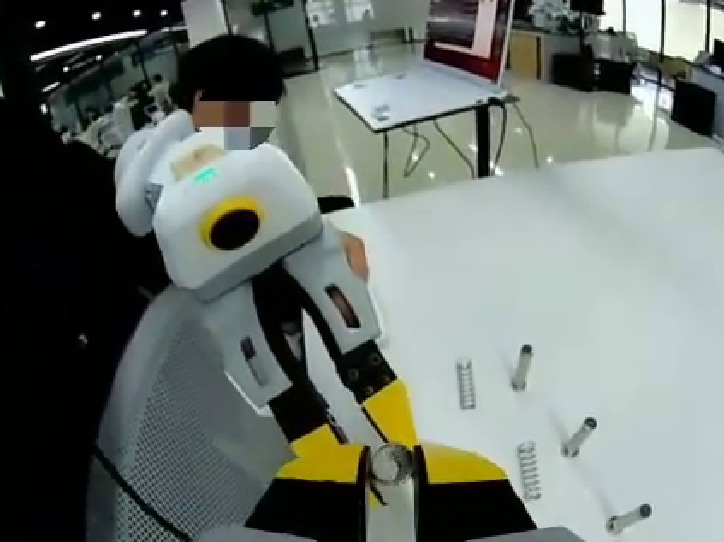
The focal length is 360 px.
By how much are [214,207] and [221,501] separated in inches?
9.15

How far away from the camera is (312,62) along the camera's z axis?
533.2 cm

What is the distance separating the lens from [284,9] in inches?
186.29

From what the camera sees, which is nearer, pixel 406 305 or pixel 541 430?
pixel 541 430

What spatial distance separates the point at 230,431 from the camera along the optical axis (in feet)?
0.932

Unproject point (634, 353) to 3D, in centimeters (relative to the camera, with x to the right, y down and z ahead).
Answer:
(29.9, 8.8, 31.0)

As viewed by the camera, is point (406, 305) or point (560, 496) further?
point (406, 305)

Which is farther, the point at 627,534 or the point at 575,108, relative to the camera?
the point at 575,108

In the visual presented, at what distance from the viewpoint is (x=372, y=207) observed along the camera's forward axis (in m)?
0.629

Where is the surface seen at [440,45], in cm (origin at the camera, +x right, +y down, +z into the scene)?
(17.6, -53.0, 71.4)

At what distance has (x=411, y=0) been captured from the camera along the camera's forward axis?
15.234 ft

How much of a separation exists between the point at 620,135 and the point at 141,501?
393.4 cm

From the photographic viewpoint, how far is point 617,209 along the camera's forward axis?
51.0 centimetres

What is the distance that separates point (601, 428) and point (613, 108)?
4.687 metres

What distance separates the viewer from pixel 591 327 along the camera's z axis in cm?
35.1

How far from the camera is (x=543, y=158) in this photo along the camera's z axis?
245.0 cm

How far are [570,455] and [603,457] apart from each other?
0.034 meters
